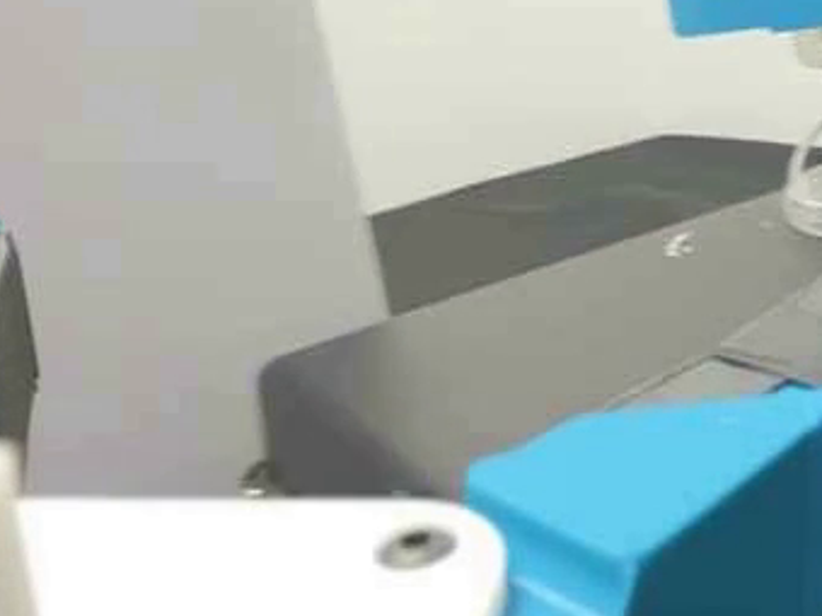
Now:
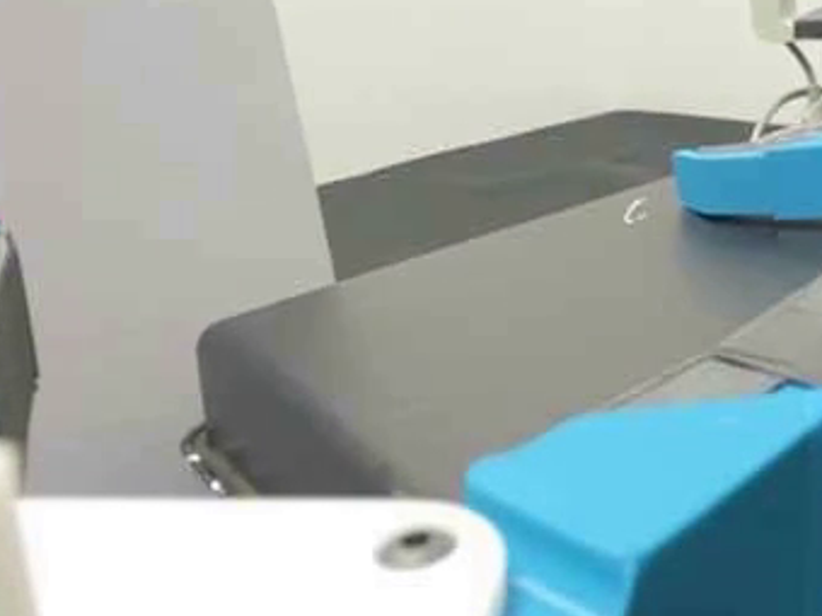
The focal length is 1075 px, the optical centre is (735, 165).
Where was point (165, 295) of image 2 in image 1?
[218, 329]
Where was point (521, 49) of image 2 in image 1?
[567, 78]
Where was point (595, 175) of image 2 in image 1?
[641, 201]
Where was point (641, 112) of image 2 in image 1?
[688, 136]
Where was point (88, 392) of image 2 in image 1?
[143, 425]
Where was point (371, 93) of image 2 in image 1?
[421, 124]
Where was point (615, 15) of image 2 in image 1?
[659, 43]
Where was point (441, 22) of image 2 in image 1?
[489, 54]
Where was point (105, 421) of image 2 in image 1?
[160, 453]
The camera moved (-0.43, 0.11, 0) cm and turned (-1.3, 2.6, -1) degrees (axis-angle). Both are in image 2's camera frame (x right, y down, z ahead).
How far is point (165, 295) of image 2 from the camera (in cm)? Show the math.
In image 1: (218, 329)
Lens distortion: too large to triangulate
Depth ~ 38.5 cm
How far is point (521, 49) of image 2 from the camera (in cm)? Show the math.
In image 1: (567, 78)
Lens distortion: small
Without the rotation = (567, 78) rotated by (1.3, -2.6, 1) degrees = (518, 49)
Parallax in x = 518 - 521 = -3 px, too small to triangulate
Depth ~ 127.1 cm
